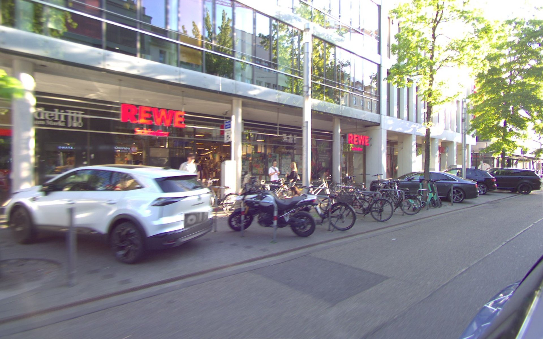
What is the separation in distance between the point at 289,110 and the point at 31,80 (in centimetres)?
947

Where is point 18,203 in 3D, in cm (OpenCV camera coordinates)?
(-488, 71, 549)

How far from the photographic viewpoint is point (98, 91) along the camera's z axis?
967 cm

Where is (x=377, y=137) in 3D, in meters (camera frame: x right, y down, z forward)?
(6.72, -1.70, 17.15)

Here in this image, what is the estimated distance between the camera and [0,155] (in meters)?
3.92

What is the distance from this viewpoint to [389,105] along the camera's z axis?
18.1 meters

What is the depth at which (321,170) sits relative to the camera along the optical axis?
1893cm

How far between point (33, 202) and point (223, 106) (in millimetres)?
7823

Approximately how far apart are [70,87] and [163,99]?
293 cm

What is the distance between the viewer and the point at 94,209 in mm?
4934

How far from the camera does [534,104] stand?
19.8 meters

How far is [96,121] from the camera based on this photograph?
1077 cm

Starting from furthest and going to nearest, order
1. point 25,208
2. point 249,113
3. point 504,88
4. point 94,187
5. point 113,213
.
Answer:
point 504,88 → point 249,113 → point 25,208 → point 94,187 → point 113,213

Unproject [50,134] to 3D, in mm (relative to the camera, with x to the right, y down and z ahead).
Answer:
(-7657, -1075, 9895)

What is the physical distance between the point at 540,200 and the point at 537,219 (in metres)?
7.30

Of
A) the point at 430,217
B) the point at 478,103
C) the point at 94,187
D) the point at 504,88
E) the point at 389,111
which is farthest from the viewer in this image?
the point at 478,103

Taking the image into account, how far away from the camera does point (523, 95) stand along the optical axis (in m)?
19.5

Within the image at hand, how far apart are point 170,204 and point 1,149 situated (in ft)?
7.81

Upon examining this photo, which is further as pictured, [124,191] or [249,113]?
[249,113]

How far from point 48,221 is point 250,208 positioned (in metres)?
3.97

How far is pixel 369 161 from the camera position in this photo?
57.7 ft

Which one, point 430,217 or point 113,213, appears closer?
point 113,213

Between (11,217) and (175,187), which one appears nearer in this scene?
(175,187)
